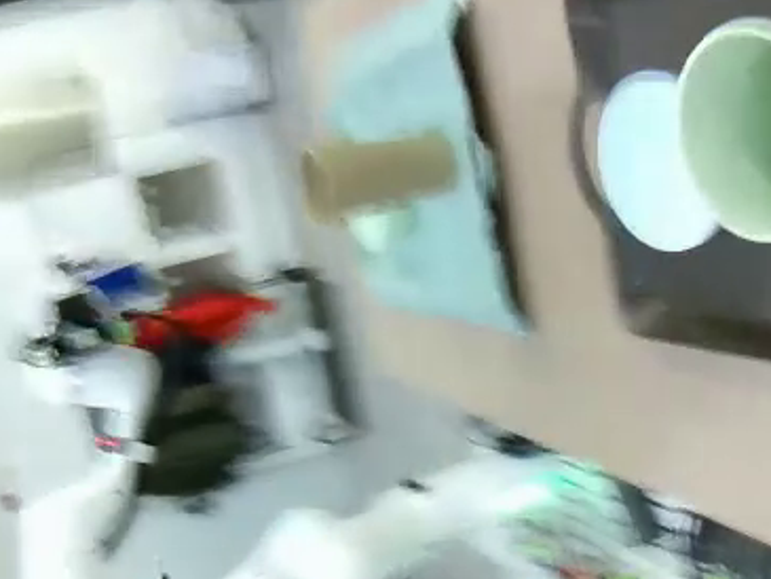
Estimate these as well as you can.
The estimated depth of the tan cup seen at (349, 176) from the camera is 29.0 in.
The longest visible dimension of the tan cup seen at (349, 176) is 6.4 in.
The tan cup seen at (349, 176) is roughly 2.7 in across.
